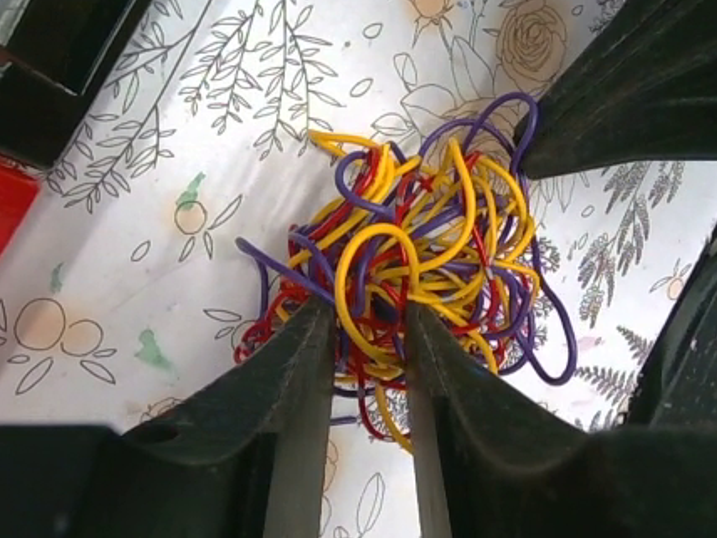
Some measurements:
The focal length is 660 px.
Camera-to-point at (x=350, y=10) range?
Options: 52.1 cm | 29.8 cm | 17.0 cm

17.0 cm

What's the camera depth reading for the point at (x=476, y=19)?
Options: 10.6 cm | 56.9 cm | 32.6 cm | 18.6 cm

18.6 cm

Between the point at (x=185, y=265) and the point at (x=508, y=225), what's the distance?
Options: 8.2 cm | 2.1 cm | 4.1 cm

8.2 cm

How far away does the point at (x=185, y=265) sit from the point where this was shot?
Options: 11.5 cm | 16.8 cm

16.8 cm

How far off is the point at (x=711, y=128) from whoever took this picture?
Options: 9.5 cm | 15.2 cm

15.2 cm

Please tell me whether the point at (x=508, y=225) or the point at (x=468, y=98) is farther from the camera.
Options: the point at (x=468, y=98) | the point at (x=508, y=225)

the point at (x=468, y=98)

